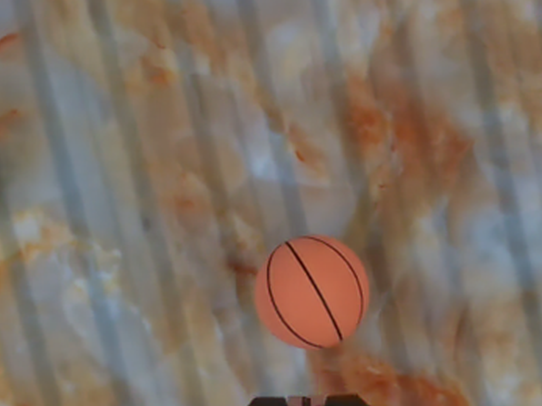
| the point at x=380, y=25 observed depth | 15.5 in |
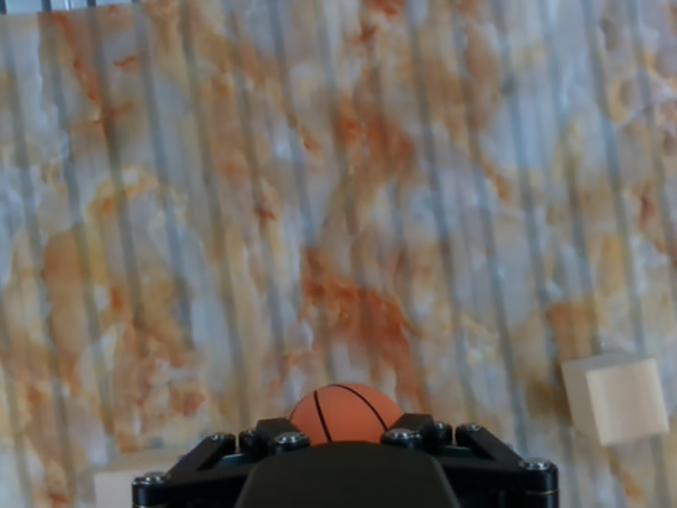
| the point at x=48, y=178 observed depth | 22.6 in |
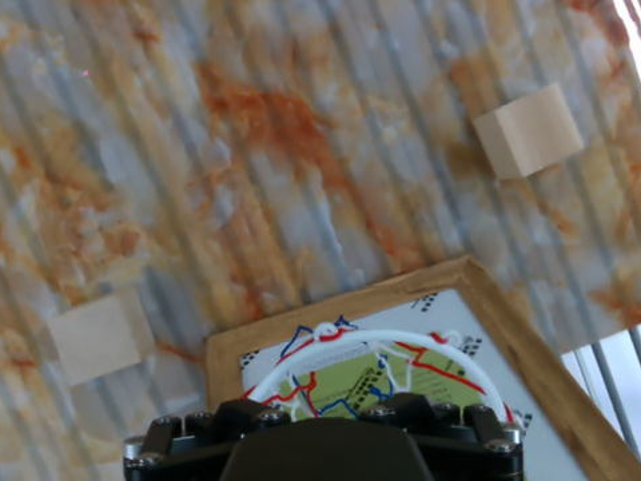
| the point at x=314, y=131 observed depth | 21.6 in |
